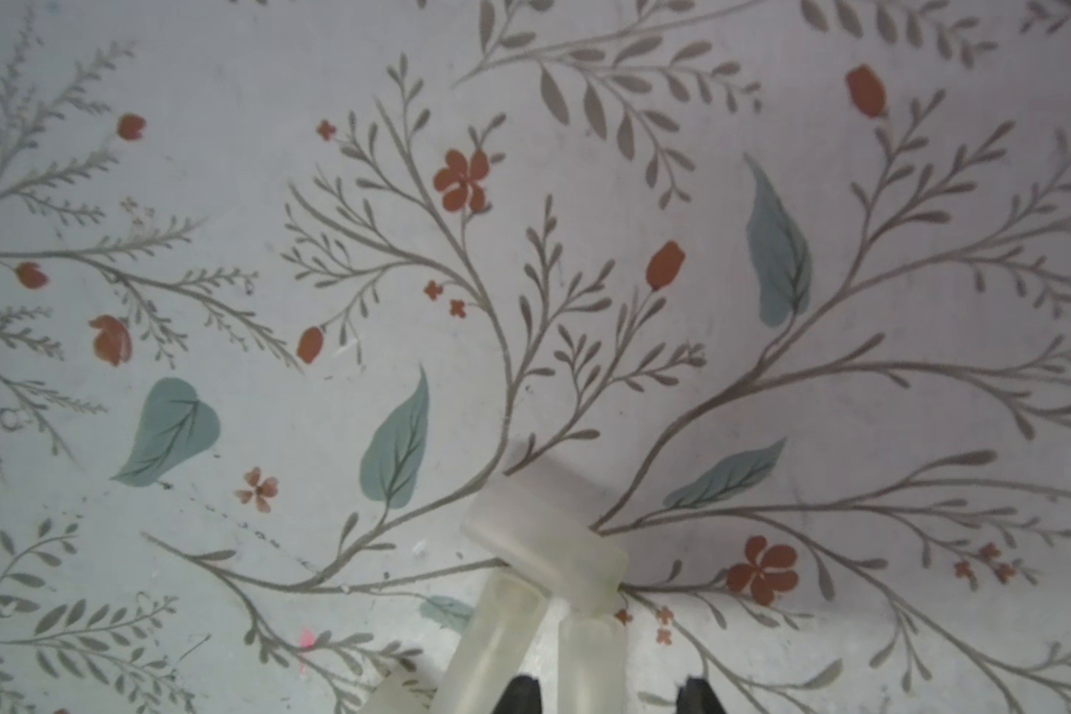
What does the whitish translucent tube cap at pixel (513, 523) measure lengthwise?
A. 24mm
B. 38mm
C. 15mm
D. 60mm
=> B
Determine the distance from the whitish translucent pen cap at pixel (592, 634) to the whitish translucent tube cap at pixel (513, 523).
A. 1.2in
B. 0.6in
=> A
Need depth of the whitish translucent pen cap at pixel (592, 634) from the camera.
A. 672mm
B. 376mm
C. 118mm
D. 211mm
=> C
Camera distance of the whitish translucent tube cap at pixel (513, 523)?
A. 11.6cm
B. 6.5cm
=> A
